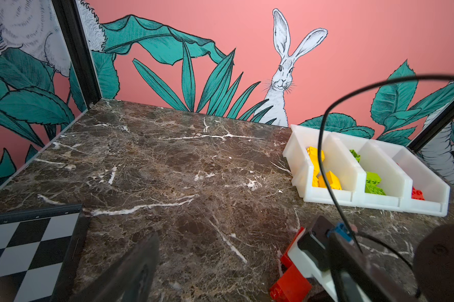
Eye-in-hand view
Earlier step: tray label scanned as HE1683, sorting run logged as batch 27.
Does the bins at (377, 201) lie left or right of the jaws? Return JSON.
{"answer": "right"}
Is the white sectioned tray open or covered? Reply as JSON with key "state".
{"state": "open"}
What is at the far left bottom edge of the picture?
A black and white checkered board
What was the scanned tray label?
HE1683
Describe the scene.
A dark brown marble-patterned surface with pale veins holds a white three-section tray of small colored pieces on the right and a checkered board on the left. Behind it is a pink wall with a mural of green leaves and a white rabbit. A black cable and some red and white parts are in the foreground.
What distance is the bins at (377, 201) from the camera at in centimeters? Return JSON.
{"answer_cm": 36.7}
